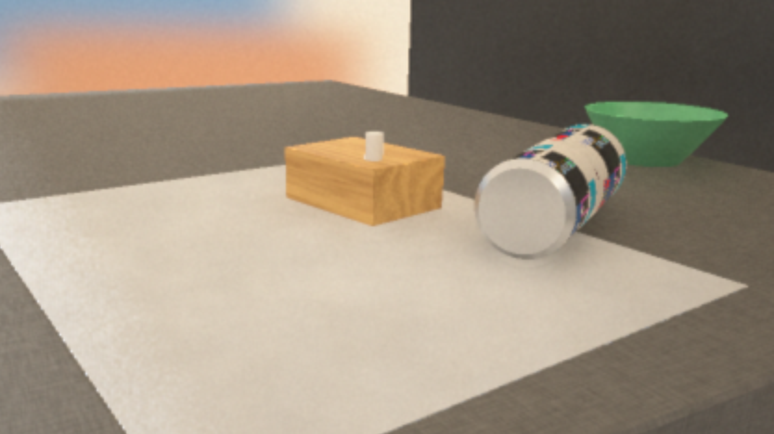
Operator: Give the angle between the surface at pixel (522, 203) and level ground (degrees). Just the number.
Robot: 90
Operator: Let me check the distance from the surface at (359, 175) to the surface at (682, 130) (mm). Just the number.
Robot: 290
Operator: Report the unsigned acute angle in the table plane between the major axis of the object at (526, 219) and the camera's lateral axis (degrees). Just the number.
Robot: 62
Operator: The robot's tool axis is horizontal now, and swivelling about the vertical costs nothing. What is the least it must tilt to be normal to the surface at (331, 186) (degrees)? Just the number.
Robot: 0
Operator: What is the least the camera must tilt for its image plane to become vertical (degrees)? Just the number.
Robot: 17
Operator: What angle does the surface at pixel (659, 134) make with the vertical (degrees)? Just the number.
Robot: 33
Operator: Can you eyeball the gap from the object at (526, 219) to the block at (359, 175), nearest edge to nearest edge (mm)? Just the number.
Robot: 47
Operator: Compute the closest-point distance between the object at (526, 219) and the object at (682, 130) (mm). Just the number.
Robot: 119
